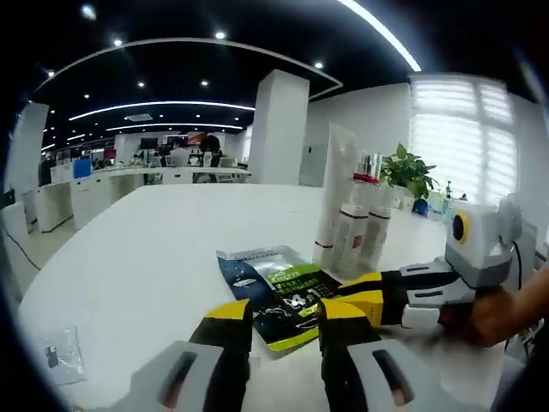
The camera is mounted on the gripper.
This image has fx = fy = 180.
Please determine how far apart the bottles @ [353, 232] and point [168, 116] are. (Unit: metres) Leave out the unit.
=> 6.16
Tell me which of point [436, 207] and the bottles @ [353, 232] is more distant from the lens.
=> point [436, 207]
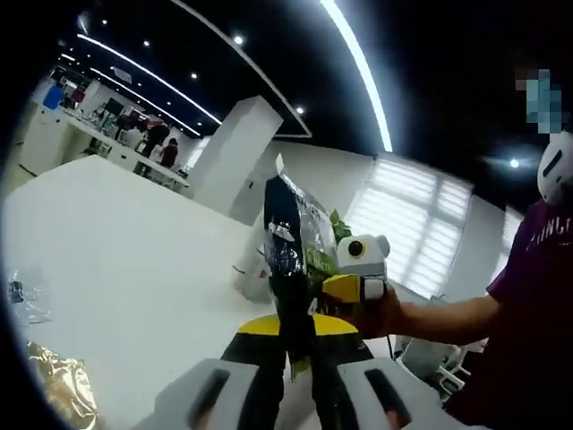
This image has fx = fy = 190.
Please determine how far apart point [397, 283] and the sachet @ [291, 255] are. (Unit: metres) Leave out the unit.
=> 2.50
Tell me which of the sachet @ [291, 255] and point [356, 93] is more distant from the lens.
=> point [356, 93]
